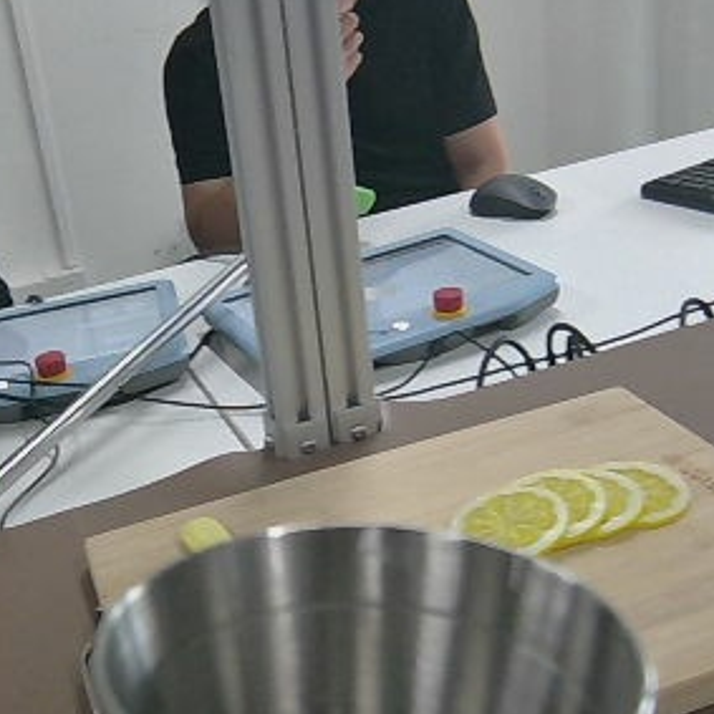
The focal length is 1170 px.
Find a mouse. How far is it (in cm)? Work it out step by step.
Pixel: (510, 195)
Edges: (473, 196), (556, 196)
Apparent size = 556 - 473 = 83 px
Real size ~ 9.6 cm
Depth = focal length * real size / apparent size = 1170 * 9.6 / 83 = 135.3 cm
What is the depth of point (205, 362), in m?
1.127
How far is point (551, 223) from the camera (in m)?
1.337
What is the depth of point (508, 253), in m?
1.165
